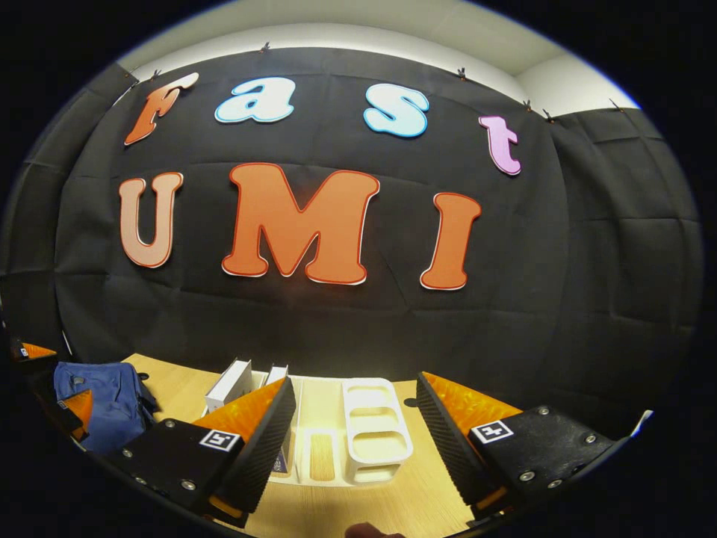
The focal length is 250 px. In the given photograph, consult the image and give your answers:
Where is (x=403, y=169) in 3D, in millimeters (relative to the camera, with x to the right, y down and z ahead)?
(114, -281, 547)

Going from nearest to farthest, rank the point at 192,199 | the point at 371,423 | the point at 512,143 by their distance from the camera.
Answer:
the point at 371,423
the point at 192,199
the point at 512,143

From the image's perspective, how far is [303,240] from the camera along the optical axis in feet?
1.789

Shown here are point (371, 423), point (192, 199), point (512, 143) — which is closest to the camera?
point (371, 423)

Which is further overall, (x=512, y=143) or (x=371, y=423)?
(x=512, y=143)

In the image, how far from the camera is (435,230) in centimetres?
58.5

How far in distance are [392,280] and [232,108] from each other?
0.702 m

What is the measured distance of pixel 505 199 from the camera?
60.2 centimetres

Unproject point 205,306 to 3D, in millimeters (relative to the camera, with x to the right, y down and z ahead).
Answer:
(-421, 116, 560)

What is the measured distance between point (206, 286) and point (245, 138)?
452mm

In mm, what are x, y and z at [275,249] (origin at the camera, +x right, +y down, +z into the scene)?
(-193, -54, 543)

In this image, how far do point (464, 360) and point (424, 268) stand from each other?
1.324 ft

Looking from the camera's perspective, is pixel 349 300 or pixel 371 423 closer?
pixel 371 423

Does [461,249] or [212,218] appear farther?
[461,249]

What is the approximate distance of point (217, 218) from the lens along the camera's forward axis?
0.510m

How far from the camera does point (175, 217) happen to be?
48.8 cm

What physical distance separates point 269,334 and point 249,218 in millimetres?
349

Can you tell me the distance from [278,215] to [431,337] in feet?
1.837

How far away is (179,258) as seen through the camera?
1.697 ft

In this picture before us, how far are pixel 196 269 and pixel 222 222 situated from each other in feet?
0.536

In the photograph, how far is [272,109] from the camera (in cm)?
47.3

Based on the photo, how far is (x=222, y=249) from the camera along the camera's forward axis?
53.0cm

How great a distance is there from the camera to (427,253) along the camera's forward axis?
597mm
